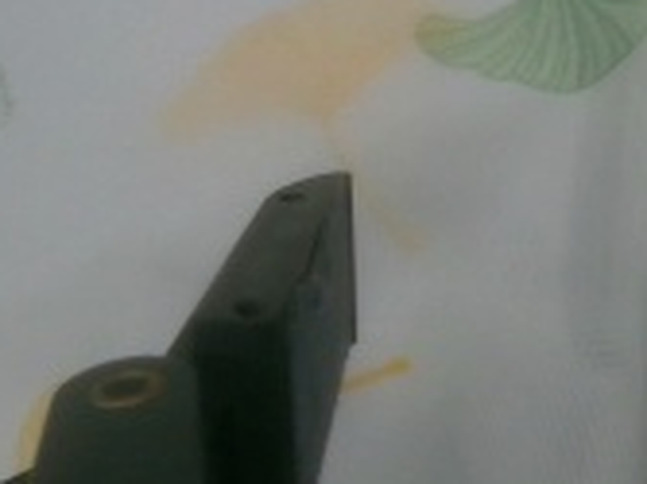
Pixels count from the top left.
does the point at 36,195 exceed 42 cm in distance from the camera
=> no
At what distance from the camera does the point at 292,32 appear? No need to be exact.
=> 18 cm
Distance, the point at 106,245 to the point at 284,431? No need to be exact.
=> 10 cm
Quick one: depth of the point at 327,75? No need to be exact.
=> 17 cm
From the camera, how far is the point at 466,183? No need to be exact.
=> 16 cm
